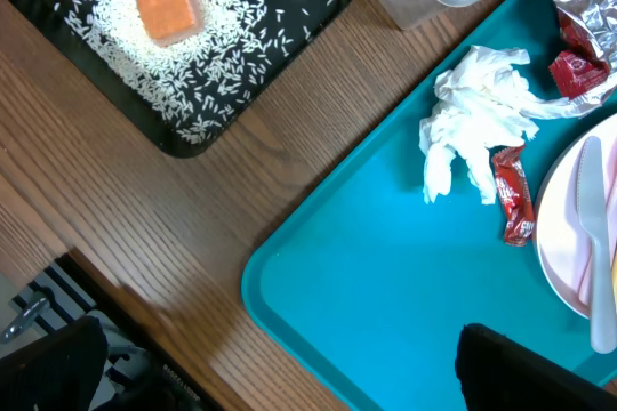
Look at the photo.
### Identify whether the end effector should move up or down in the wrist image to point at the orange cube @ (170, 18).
Up

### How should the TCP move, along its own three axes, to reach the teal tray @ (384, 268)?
Right: 0.088 meters, then down: 0.117 meters, then forward: 0.193 meters

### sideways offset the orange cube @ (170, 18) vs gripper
Left: 0.078 meters

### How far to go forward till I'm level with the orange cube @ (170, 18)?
Roughly 0.221 meters

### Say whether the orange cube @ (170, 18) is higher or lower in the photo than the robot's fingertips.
Higher

